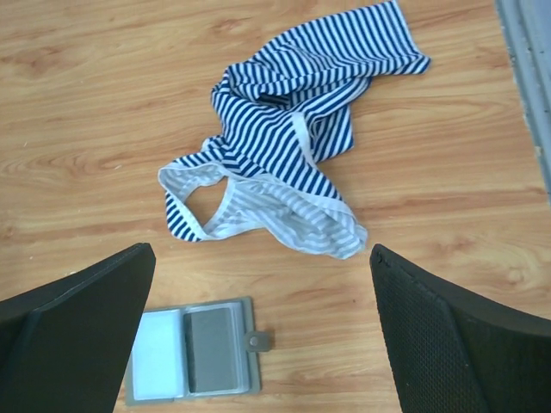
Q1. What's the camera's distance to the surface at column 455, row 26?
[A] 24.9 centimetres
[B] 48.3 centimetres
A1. B

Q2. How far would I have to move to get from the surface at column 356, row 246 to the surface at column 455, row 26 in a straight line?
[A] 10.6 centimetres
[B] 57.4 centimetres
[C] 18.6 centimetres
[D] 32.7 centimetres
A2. D

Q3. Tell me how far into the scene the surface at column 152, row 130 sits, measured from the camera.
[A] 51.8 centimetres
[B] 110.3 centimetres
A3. A

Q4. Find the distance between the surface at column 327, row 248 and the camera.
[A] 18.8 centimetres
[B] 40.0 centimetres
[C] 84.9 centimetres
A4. B

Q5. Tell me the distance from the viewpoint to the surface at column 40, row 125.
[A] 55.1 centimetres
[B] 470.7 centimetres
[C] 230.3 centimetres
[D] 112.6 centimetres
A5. A

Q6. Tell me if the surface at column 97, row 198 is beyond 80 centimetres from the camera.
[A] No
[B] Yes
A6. A

